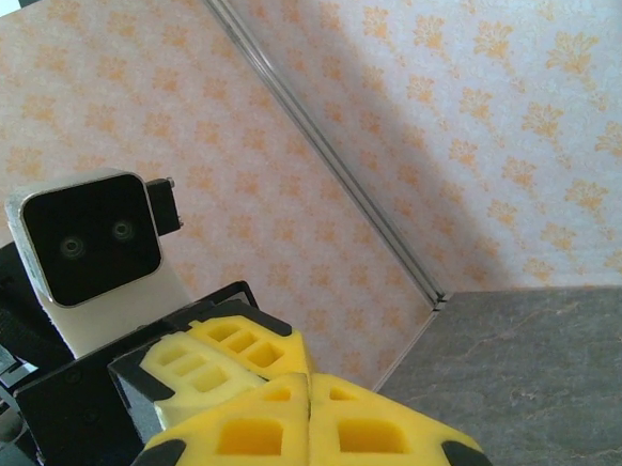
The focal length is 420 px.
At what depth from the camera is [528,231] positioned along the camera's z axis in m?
0.686

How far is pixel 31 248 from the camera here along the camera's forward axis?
135 mm

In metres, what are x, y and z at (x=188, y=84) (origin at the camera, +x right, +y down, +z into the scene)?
(-0.239, -0.289, 0.817)

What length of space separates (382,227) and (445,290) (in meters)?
0.212

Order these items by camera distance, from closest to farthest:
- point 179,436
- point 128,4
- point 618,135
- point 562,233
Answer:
point 179,436 → point 618,135 → point 562,233 → point 128,4

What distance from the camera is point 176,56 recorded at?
815mm

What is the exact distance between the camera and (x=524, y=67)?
1.729ft

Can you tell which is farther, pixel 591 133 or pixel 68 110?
pixel 68 110

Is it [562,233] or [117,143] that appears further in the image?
[117,143]

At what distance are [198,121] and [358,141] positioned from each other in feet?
1.047

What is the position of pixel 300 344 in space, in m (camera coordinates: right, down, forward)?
(-0.003, 0.036, 0.133)

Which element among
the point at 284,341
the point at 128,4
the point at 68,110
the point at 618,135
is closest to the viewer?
the point at 284,341

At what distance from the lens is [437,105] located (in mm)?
657

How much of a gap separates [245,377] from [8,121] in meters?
0.775

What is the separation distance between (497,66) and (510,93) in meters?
0.040

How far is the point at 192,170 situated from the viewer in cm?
79.9

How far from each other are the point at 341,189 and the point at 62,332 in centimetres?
80.3

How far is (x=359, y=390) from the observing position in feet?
0.264

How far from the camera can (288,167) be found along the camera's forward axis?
0.882 metres

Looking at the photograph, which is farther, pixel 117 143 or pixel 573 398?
pixel 117 143

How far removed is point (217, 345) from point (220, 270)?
675 mm

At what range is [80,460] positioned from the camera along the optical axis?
143 millimetres

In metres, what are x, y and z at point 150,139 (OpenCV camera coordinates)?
(-0.298, -0.173, 0.773)
